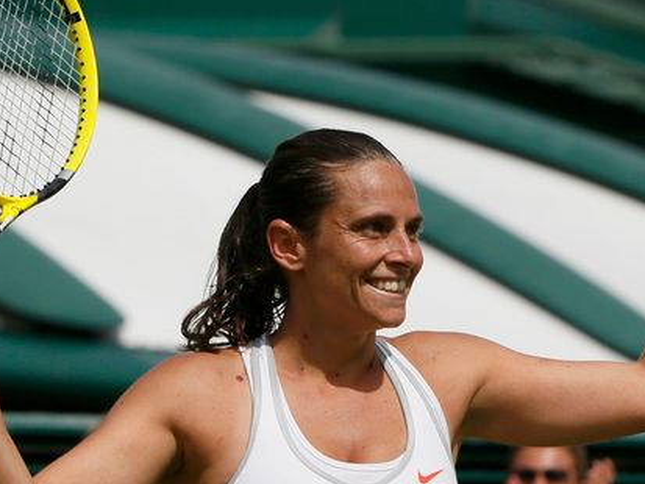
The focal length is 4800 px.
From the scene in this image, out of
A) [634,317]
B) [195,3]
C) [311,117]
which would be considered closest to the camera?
[634,317]

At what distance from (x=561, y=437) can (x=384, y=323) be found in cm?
66

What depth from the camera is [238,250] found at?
8212 mm

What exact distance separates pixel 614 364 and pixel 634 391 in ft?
0.22

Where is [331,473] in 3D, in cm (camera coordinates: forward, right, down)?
(759, 1, 37)

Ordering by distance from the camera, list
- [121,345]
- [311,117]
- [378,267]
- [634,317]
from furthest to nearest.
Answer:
[311,117] > [634,317] > [121,345] > [378,267]

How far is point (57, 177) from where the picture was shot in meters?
8.73

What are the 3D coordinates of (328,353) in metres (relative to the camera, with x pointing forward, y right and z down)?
(7.96, 0.01, 0.19)

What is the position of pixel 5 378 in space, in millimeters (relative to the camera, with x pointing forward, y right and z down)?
(23027, -1519, 655)

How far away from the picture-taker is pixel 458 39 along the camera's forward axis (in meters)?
61.3

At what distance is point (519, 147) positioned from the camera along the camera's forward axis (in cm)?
3752

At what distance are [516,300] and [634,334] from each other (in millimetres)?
1166

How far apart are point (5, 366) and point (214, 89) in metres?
10.8

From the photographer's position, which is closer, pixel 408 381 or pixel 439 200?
pixel 408 381

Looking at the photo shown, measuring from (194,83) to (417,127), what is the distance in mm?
4465

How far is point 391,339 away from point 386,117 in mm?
29274

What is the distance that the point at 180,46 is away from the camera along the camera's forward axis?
40.8 m

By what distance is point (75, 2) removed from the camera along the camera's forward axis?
8965 mm

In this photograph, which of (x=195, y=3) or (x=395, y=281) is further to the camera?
(x=195, y=3)

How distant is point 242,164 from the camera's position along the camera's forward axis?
31286 millimetres

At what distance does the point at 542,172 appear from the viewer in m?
37.0

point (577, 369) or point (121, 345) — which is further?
point (121, 345)

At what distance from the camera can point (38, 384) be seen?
23.2 metres
